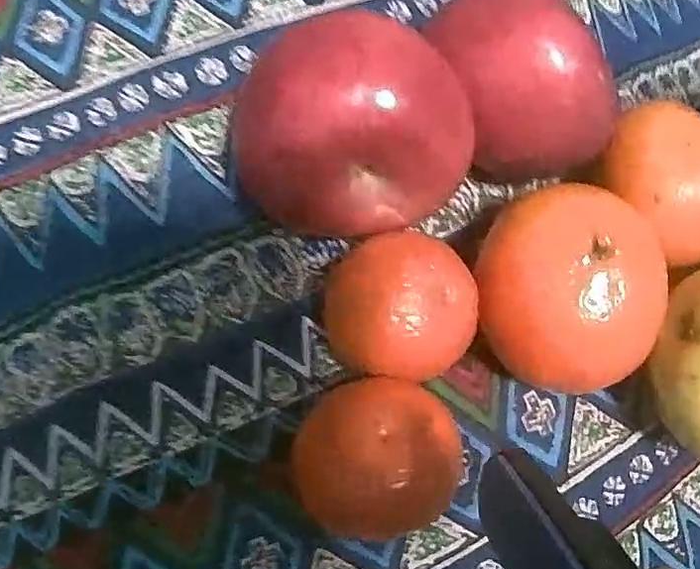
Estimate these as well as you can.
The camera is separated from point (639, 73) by 26.0 cm.
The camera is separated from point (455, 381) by 20.7 cm.
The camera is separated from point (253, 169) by 16.8 cm.
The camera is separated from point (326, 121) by 15.5 cm.
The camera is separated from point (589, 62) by 17.7 cm.
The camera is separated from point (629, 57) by 26.1 cm.
